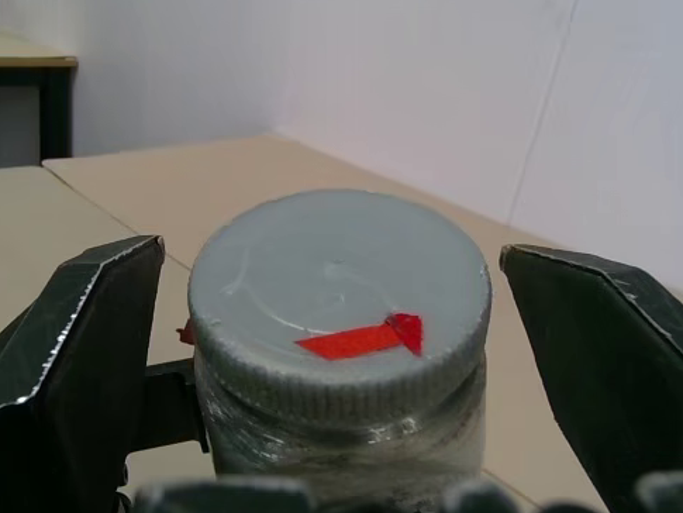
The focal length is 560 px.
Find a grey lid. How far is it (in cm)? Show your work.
Pixel: (314, 262)
Endpoints: (190, 307), (489, 307)
Apparent span = 489 - 190 = 299 px
Real span ≈ 4.1 cm
Distance from the camera = focal length · real span / apparent span = 560 · 4.1 / 299 = 7.7 cm
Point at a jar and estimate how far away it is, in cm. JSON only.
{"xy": [379, 424], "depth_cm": 6.7}
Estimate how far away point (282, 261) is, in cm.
8.1
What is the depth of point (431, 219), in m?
0.092
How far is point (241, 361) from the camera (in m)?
0.067
